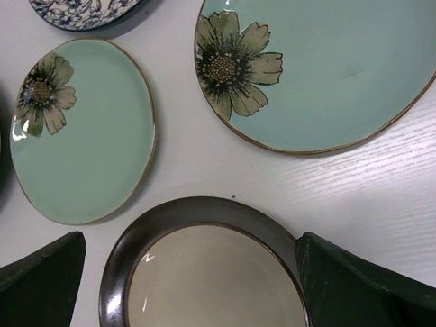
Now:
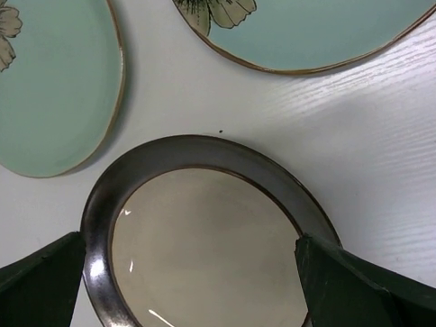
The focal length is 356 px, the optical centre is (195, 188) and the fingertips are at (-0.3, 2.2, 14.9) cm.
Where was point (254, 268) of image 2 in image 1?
[256, 320]
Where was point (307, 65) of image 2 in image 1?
[307, 148]
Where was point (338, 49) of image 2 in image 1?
[330, 138]
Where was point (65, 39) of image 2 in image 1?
[110, 114]
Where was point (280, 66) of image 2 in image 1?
[285, 147]
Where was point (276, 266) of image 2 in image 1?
[277, 320]
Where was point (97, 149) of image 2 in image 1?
[124, 204]
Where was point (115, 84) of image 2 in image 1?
[146, 152]
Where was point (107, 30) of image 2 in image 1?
[145, 110]
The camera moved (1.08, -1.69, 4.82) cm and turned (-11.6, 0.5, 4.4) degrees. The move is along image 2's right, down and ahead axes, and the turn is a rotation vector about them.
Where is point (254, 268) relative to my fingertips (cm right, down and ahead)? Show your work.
In image 1: (256, 320)
Lens distortion: small
Without the rotation = (256, 320) rotated by (11.6, -0.5, -4.4) degrees = (257, 238)
Parallax in y = 238 - 268 = -30 px
Pixels from centre = 238 - 188 = 50 px
Depth = (focal length × move down - pixels from centre × move ahead) / parallax = (356 × (-1.69) - 50 × 4.82) / (-30) = (-601.64 - 241) / (-30) = -842.64 / (-30) = 28.1 cm
Right of the camera = (x - centre x) × depth / focal length = (254 - 195) × 28.1 / 356 = 4.7 cm
Down from the camera = (y - centre y) × depth / focal length = (268 - 188) × 28.1 / 356 = 6.3 cm
From the fingertips = (right, down, depth) - fingertips = (4.7, 6.3, 28.1) - (-0.3, 2.2, 14.9) = (5.0, 4.1, 13.2) cm
Between the fingers? no
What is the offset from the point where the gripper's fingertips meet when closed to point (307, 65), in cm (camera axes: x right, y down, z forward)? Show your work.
In image 1: (307, 148)
Lens distortion: small
Without the rotation = (307, 148) rotated by (11.6, -0.5, -4.4) degrees = (302, 64)
Parallax in x = 302 - 307 = -5 px, too small to triangulate
Depth ≈ 22.3 cm
Right of the camera = (x - centre x) × depth / focal length = (307 - 195) × 22.3 / 356 = 7.0 cm
Down from the camera = (y - centre y) × depth / focal length = (65 - 188) × 22.3 / 356 = -7.7 cm
From the fingertips = (right, down, depth) - fingertips = (7.0, -7.7, 22.3) - (-0.3, 2.2, 14.9) = (7.3, -9.9, 7.4) cm
Between the fingers? no
